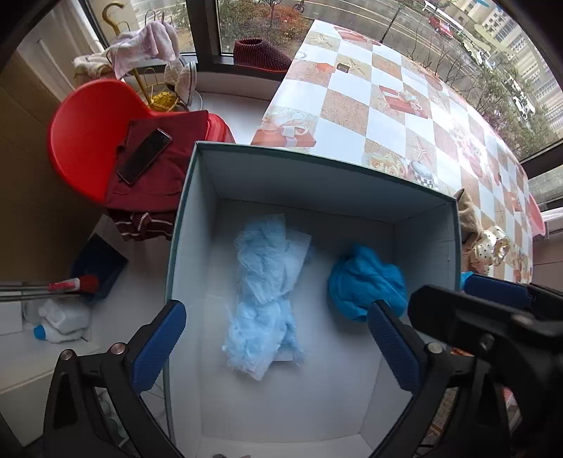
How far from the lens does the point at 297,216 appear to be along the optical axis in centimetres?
21.3

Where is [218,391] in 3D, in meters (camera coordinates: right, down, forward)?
(-0.060, 0.157, 0.179)

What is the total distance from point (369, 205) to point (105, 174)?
1.899 feet

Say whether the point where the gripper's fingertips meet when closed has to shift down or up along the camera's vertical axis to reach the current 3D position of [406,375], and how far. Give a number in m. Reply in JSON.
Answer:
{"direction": "down", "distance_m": 0.017}

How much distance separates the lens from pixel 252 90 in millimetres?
793

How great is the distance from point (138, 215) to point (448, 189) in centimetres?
61.0

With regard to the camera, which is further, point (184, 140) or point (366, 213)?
point (184, 140)

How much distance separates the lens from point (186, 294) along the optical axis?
0.130m

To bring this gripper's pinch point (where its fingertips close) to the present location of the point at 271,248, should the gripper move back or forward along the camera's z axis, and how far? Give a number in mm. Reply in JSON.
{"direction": "forward", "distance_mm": 36}

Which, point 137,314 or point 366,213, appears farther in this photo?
point 137,314

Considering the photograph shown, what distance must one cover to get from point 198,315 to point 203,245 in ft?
0.205

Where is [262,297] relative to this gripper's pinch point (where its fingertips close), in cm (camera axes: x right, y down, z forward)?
(-1.0, 1.0, 3.3)

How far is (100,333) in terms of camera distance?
64.2cm

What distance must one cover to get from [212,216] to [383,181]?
0.471ft

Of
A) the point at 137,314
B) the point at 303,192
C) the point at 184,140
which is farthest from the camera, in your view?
the point at 137,314

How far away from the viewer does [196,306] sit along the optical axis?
0.534 feet

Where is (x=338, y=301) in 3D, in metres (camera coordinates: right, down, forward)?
(0.057, 0.055, 0.187)

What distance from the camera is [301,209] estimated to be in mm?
214

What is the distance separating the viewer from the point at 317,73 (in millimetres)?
248

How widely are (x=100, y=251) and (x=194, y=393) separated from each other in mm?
823

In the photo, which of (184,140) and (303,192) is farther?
(184,140)

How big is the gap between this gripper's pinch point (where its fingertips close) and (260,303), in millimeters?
37

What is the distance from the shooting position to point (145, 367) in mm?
61

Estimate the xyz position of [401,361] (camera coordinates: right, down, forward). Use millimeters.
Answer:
(51, 49, 66)

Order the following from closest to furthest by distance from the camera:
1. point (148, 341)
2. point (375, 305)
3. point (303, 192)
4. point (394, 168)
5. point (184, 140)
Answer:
point (148, 341), point (375, 305), point (303, 192), point (394, 168), point (184, 140)

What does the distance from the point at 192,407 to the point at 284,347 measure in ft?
0.355

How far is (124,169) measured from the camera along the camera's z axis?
1.423ft
